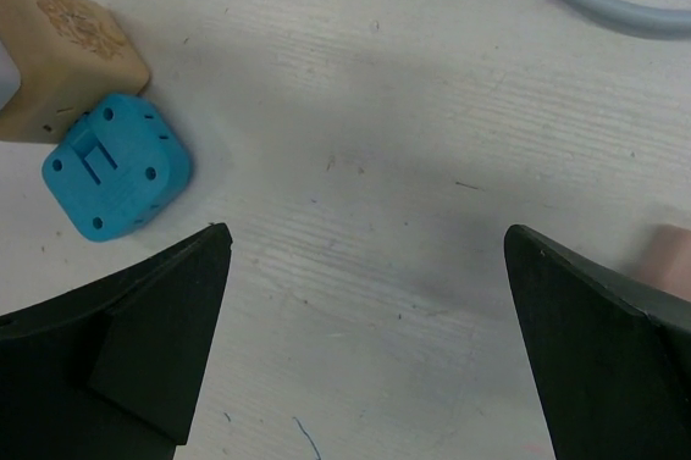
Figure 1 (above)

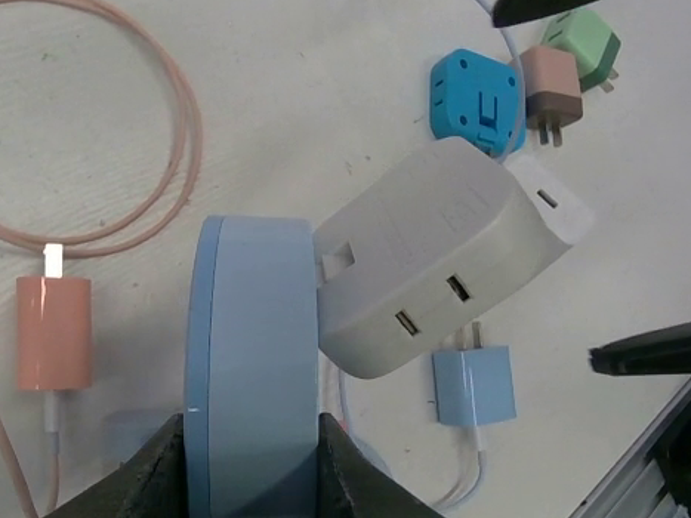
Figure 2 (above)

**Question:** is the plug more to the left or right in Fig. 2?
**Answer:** right

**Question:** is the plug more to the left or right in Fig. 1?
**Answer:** left

